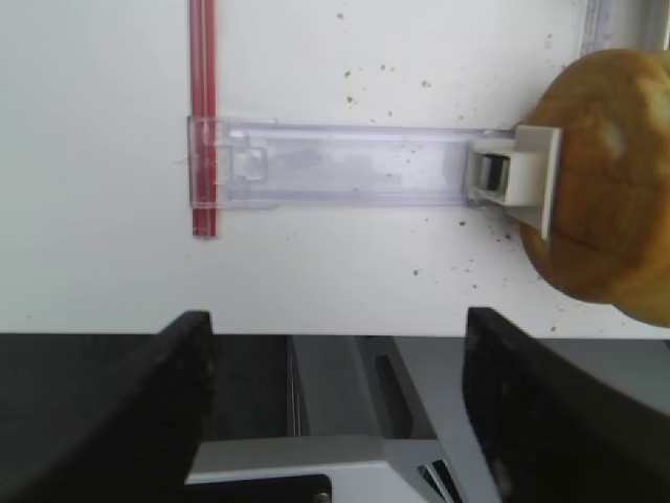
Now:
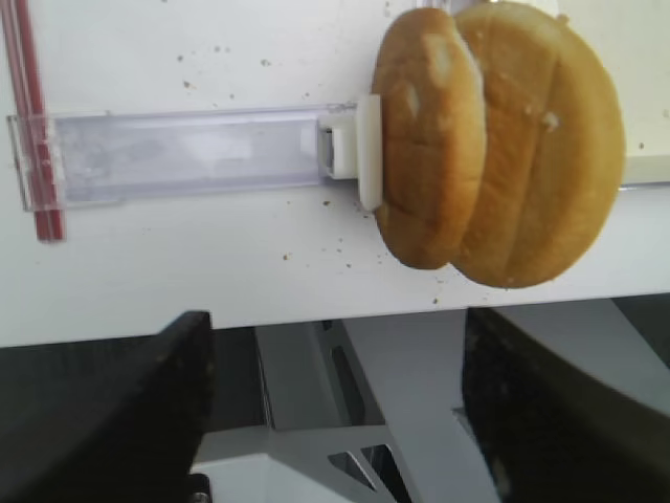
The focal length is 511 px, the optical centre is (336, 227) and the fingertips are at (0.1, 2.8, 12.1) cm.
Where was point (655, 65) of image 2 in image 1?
out of view
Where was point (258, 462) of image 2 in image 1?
[378, 469]
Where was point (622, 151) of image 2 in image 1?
out of view
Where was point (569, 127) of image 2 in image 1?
out of view
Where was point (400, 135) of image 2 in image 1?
[588, 170]
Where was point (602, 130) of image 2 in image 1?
out of view
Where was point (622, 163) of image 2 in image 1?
out of view
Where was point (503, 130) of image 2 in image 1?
out of view
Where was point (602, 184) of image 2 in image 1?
out of view
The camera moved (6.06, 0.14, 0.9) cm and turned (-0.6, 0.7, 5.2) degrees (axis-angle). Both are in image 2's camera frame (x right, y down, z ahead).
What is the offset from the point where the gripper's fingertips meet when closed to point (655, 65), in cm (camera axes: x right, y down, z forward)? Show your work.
In image 1: out of view, so can't triangulate
Depth ≈ 23.2 cm
Right of the camera ≈ 14.3 cm
Down from the camera ≈ -7.3 cm
From the fingertips = (right, down, depth) − fingertips = (14.3, -7.3, 23.2) − (0.1, 2.8, 12.1) = (14.2, -10.1, 11.1) cm
Would the fingertips close on that exact spot? no
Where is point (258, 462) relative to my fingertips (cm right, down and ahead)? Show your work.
In image 1: (378, 469)
Lens distortion: small
Corrected for the turn = (378, 469) rotated by (0.6, -0.7, -5.2) degrees = (393, 458)
Disparity in x = 393 − 258 = 135 px
Pixels from centre = 393 − 336 = 57 px
Depth = (focal length × move right − pixels from centre × move ahead) ÷ disparity = (511 × 6.06 − 57 × 0.9) ÷ 135 = (3096.66 − 51.3) ÷ 135 = 3045.36 ÷ 135 = 22.6 cm
Right of the camera = (x − centre x) × depth ÷ focal length = (258 − 336) × 22.6 ÷ 511 = -3.4 cm
Down from the camera = (y − centre y) × depth ÷ focal length = (462 − 227) × 22.6 ÷ 511 = 10.4 cm
From the fingertips = (right, down, depth) − fingertips = (-3.4, 10.4, 22.6) − (0.1, 2.8, 12.1) = (-3.5, 7.6, 10.5) cm
Would the fingertips close on that exact spot? no
